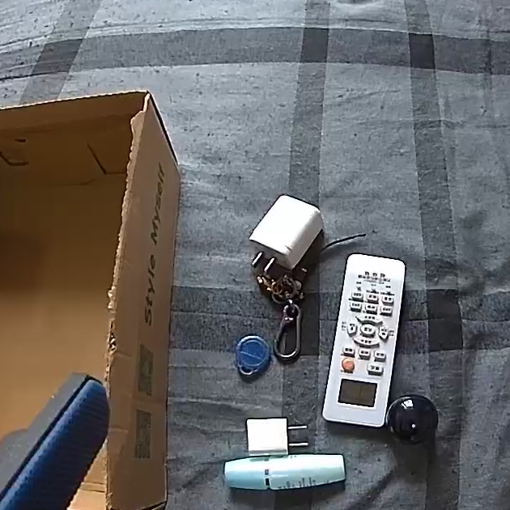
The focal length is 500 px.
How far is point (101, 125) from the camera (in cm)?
37.5
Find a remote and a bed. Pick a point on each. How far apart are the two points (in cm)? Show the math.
Remote: at (364, 341), depth ≈ 37.5 cm
Bed: at (407, 37), depth ≈ 52.2 cm
Offset across the image ≈ 30.8 cm
Depth offset = 52.2 - 37.5 = 14.7 cm
Straight-line distance = sqrt(offset across the image^2 + depth offset^2) = sqrt(30.8^2 + 14.7^2) = 34.1 cm
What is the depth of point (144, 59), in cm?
51.0
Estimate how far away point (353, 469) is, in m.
0.344
